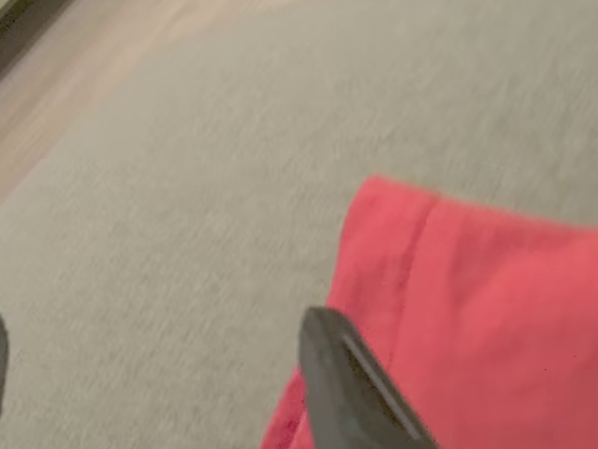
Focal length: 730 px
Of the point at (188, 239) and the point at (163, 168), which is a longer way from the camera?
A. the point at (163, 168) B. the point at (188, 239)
A

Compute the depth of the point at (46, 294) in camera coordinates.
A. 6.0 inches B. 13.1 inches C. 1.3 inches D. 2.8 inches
B

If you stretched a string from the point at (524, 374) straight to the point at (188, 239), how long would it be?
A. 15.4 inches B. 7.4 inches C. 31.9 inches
B

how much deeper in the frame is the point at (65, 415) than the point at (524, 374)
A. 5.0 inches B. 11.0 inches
A

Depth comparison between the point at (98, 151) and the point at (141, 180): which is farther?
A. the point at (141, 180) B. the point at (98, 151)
B

